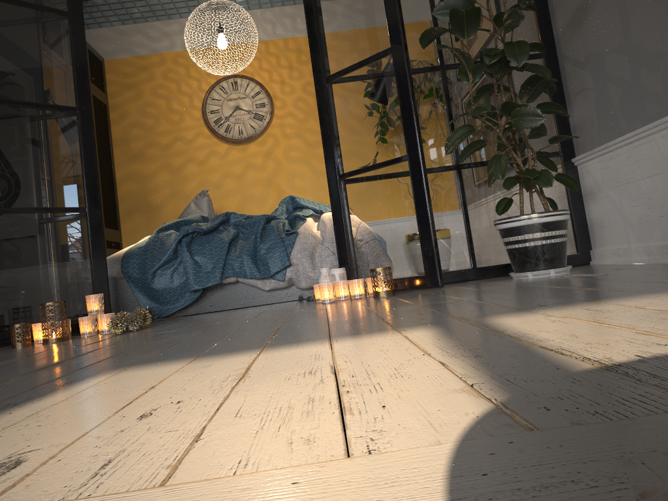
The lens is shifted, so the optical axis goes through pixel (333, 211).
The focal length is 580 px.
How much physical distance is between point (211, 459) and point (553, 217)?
2.41 meters

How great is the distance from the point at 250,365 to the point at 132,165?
17.0ft

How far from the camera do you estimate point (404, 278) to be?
2865 millimetres

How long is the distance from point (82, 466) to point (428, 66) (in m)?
3.03

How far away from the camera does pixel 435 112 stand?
327cm

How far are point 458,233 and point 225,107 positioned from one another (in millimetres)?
3465

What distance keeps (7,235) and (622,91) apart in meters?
3.01

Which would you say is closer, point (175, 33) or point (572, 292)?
point (572, 292)

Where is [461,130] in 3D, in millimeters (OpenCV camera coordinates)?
(609, -383, 2758)

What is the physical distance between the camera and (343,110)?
3145 millimetres

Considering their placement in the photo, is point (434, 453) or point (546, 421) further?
point (546, 421)

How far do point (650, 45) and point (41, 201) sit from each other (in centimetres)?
295

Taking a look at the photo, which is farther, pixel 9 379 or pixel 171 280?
pixel 171 280

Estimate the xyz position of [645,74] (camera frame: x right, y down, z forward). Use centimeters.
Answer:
(135, -59, 250)

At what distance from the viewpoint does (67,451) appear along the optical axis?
0.63 m

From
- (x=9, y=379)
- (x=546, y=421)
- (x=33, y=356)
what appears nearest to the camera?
(x=546, y=421)

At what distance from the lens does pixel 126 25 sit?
603cm

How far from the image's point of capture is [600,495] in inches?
13.8

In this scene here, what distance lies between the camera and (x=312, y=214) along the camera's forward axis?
3882mm

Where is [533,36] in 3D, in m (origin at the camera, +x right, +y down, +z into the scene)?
(1.15, -1.01, 3.33)

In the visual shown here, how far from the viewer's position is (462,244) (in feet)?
10.5

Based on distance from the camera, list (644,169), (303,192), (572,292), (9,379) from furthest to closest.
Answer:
1. (303,192)
2. (644,169)
3. (572,292)
4. (9,379)

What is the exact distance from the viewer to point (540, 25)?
3.33m
